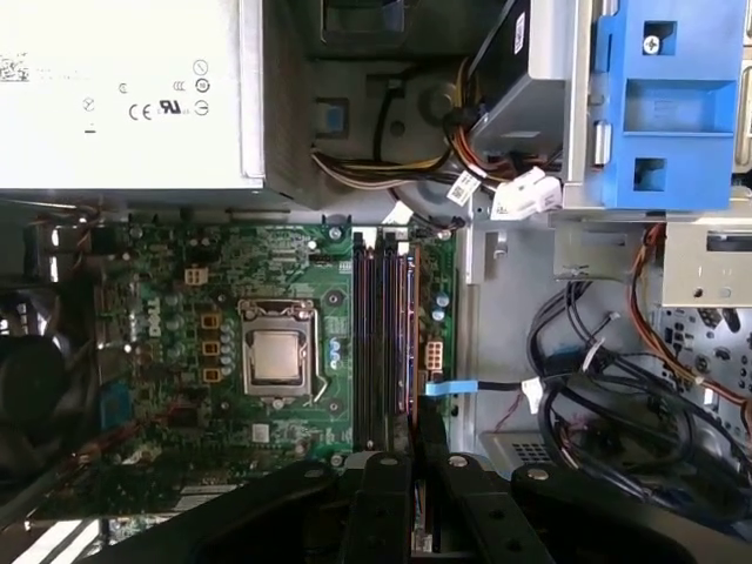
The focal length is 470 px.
Is the processor socket under 30 mm wide?
1) No
2) Yes
1)
which way must the motherboard located at 262,347 travel sideways to end up centred in the photo?
1) right
2) left
1)
i want the processor socket located at 280,329 where the motherboard located at 262,347 is. how far left/right, up/down and forward/back in camera terms?
left: 12 mm, down: 12 mm, forward: 1 mm
